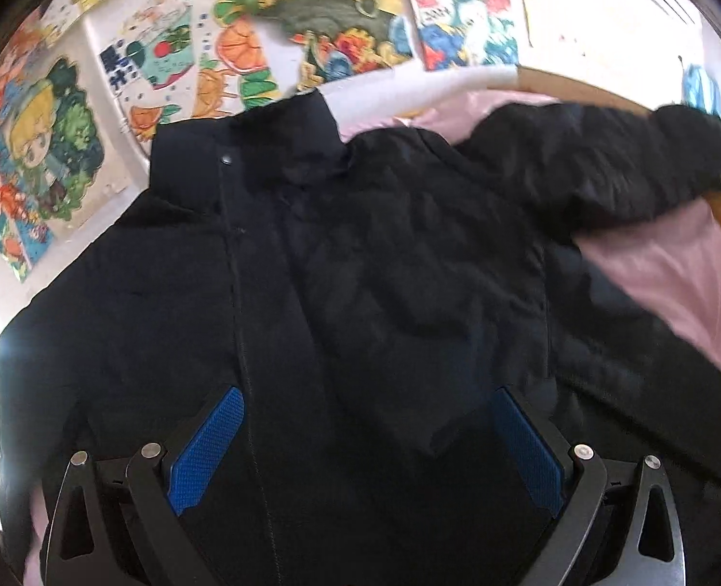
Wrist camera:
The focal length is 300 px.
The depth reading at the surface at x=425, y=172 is 277 mm.
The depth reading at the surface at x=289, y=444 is 150 mm.
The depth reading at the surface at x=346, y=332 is 203 mm.
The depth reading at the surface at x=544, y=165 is 247 mm.
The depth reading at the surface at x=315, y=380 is 184 mm.
